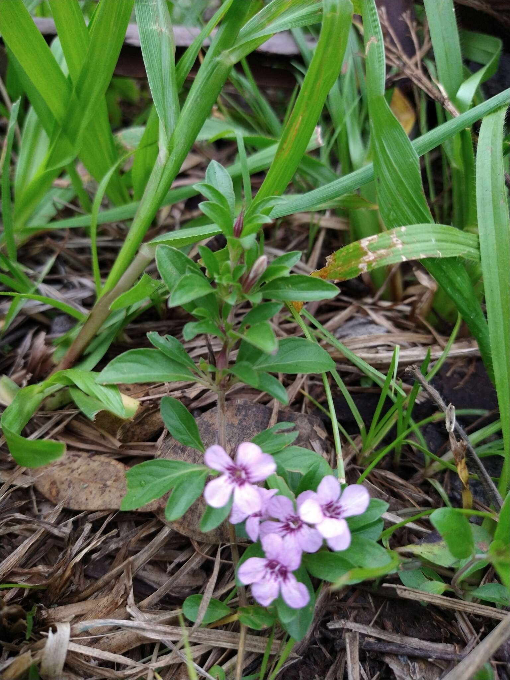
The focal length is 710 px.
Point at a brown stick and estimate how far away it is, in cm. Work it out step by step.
Position in the image: (464, 436)
Endpoints: (415, 366), (502, 504)
Size in the image = √((502 - 415)² + (504 - 366)²) = 163 px
Real size ≈ 5.3 cm
Depth = focal length × real size / size in the image = 710 × 5.3 / 163 = 23.1 cm
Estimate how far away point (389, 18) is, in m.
0.307
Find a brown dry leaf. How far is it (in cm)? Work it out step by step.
Position in the image: (110, 472)
Endpoints: (45, 497), (320, 421)
Size in the image = √((320 - 45)² + (497 - 421)²) = 285 px
Real size ≈ 9.9 cm
Depth = focal length × real size / size in the image = 710 × 9.9 / 285 = 24.7 cm
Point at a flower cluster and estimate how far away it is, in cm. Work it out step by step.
Position in the image: (280, 520)
Endpoints: (213, 447), (308, 600)
Size in the image = √((308 - 213)² + (600 - 447)²) = 180 px
Real size ≈ 4.8 cm
Depth = focal length × real size / size in the image = 710 × 4.8 / 180 = 18.9 cm
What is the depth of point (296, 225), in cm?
32.1
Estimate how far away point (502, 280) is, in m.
0.233
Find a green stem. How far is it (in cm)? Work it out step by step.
Position in the image: (328, 396)
Endpoints: (291, 302), (344, 483)
Size in the image = √((344 - 291)² + (483 - 302)²) = 189 px
Real size ≈ 6.3 cm
Depth = focal length × real size / size in the image = 710 × 6.3 / 189 = 23.7 cm
